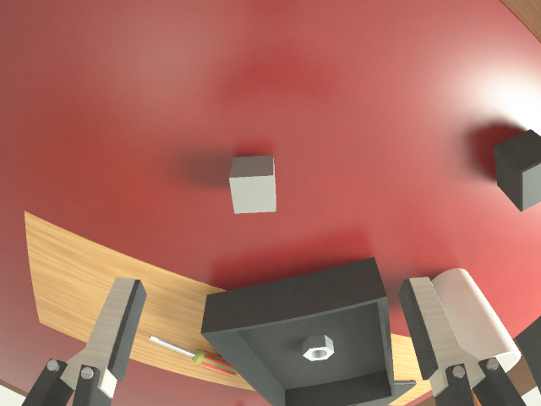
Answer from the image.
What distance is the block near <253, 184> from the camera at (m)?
~0.211 metres
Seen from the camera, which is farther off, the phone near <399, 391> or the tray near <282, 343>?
the phone
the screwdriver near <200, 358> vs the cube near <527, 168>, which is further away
the screwdriver
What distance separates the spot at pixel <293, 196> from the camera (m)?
~0.251 metres
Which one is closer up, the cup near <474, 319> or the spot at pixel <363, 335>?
the cup near <474, 319>
